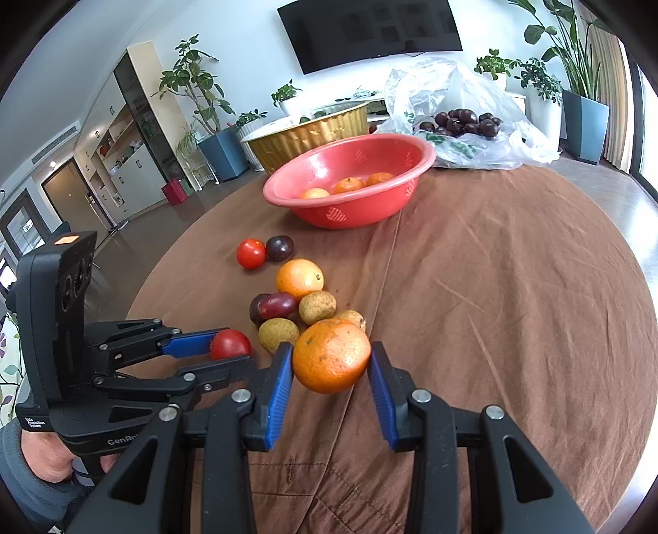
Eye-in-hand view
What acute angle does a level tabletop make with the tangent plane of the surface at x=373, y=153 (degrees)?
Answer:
69 degrees
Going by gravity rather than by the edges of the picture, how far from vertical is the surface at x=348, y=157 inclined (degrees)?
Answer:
22 degrees
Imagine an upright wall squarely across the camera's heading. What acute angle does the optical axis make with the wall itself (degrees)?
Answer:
50 degrees
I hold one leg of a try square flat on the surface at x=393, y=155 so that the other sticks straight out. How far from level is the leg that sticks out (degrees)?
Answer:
20 degrees
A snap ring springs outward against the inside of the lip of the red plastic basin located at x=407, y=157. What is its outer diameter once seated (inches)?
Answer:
7.2 in
